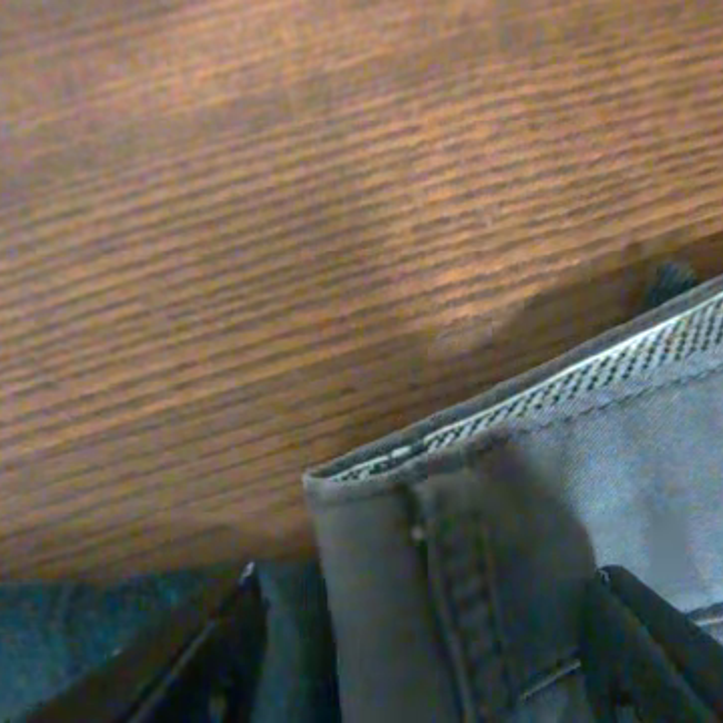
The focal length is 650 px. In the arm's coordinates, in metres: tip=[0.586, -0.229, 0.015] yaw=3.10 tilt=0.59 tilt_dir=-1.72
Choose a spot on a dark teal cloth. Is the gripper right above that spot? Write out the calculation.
Dark teal cloth: at (49, 633)
Where the gripper would land: (419, 596)
Offset right in the picture ≈ -0.056 m
Offset up in the picture ≈ -0.007 m
Picture right, in the arm's axes = (cos(yaw), sin(yaw)) = (cos(3.10), sin(3.10)) = (-0.999, 0.042)
Picture up, in the arm's axes = (-sin(yaw), cos(yaw)) = (-0.042, -0.999)
Move = offset right × picture right + offset up × picture up = -0.056 × (-0.999, 0.042) + (-0.007) × (-0.042, -0.999) = (0.056, 0.005) m
New position = tip + move = (0.586, -0.229) + (0.056, 0.005) = (0.642, -0.224) m
Length of the move = √(0.056² + 0.005²) = 0.056 m
Lined up (within 0.02 m)? 0.056 ≥ 0.02, so no
